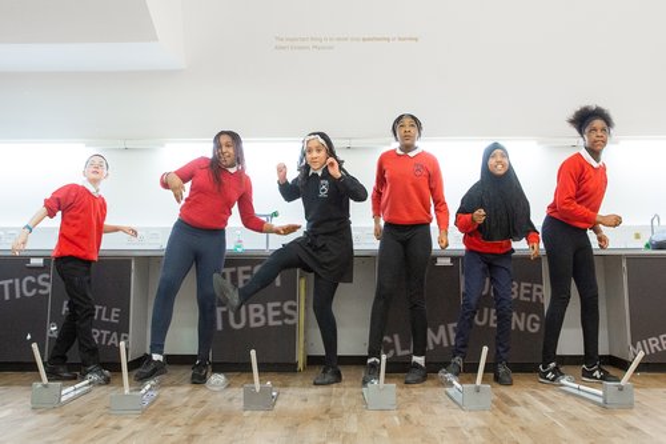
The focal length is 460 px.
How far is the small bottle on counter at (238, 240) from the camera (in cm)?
342.7
